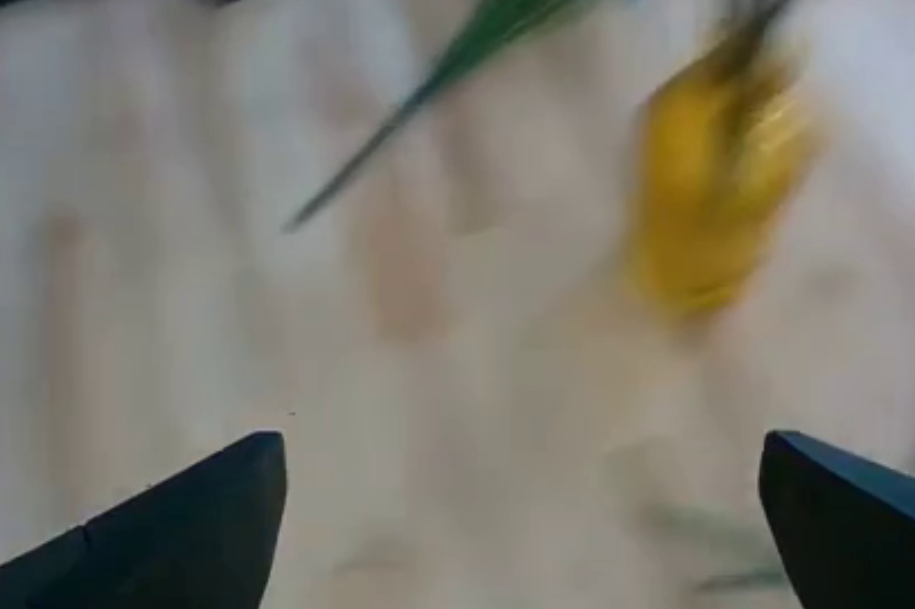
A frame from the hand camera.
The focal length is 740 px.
What's the approach-axis offset to the yellow vase from the fingertips (mm)? Tell me briefly.
=> Roughly 165 millimetres ahead of the tips.
Is the yellow vase positioned to the left or right of the gripper in this frame? Tell me briefly.
=> The answer is right.
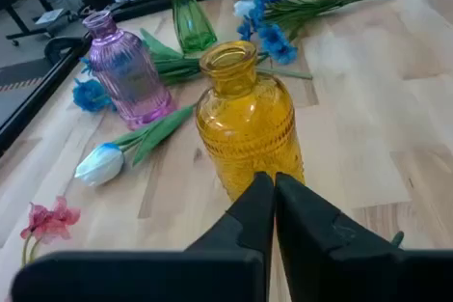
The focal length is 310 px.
What's the approach-axis offset to the yellow vase at pixel (246, 108) from the fingertips (mm)? Tell me briefly.
=> Roughly 85 millimetres ahead of the tips.
Is the yellow vase at pixel (246, 108) positioned to the left or right of the gripper in this frame? Tell me briefly.
=> The answer is left.
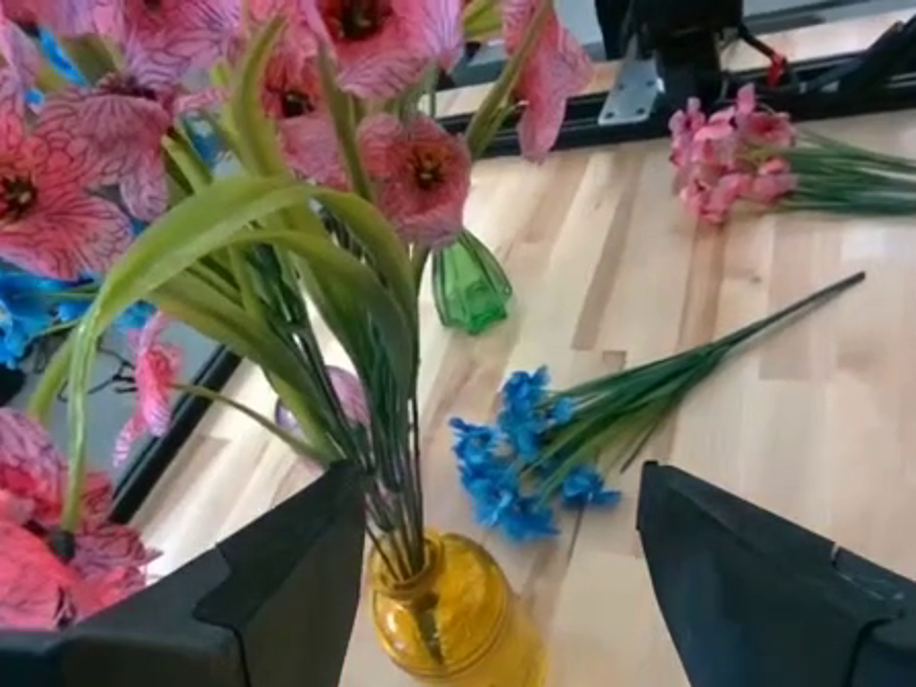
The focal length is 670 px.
What's the approach-axis offset to the yellow vase from the fingertips (mm)? Tell me briefly.
=> Roughly 134 millimetres ahead of the tips.
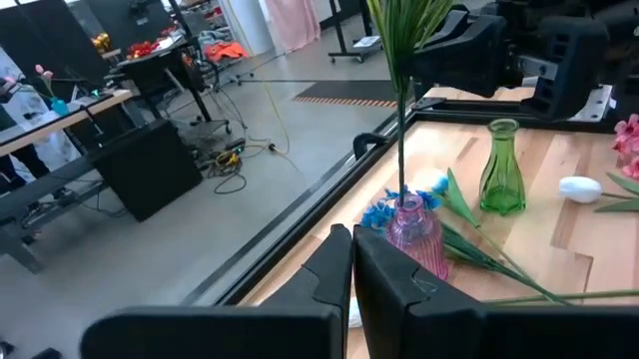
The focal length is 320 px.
What's the approach-axis offset to the white tulip at pixel (580, 188) from the fingertips (mm)? Tell me briefly.
=> Roughly 294 millimetres ahead of the tips.
